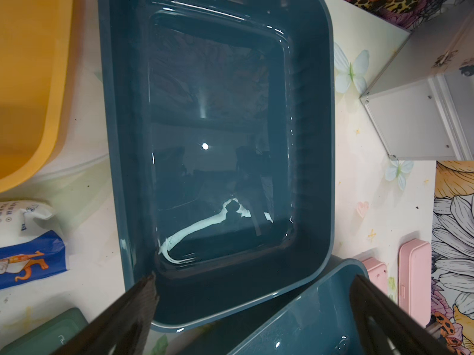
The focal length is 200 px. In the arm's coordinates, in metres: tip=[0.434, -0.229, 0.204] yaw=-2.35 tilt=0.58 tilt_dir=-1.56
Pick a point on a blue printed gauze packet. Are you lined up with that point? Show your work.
Blue printed gauze packet: pixel (19, 244)
Going straight down, the gripper lands at: (196, 206)
Offset right in the image: about -0.153 m
Offset up in the image: about -0.012 m
Image right, in the arm's axes = (cos(yaw), sin(yaw)) = (cos(-2.35), sin(-2.35)) = (-0.703, -0.711)
Image up, in the arm's axes = (-sin(yaw), cos(yaw)) = (0.711, -0.703)
Move = offset right * image right + offset up * image up = -0.153 * (-0.703, -0.711) + (-0.012) * (0.711, -0.703) = (0.099, 0.117) m
New position = tip + move = (0.434, -0.229) + (0.099, 0.117) = (0.533, -0.112) m
Distance to move = sqrt(0.099^2 + 0.117^2) = 0.153 m
Lined up (within 0.02 m)? 0.153 >= 0.02, so no
